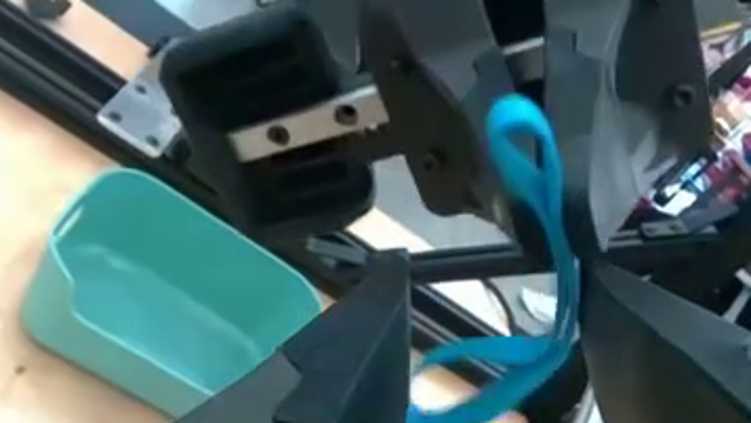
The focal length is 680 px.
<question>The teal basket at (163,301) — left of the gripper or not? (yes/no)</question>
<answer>Yes.</answer>
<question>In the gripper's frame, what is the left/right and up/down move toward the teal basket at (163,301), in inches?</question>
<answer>6.9 left, then 6.2 down</answer>
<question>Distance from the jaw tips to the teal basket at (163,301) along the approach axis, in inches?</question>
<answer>10.7</answer>
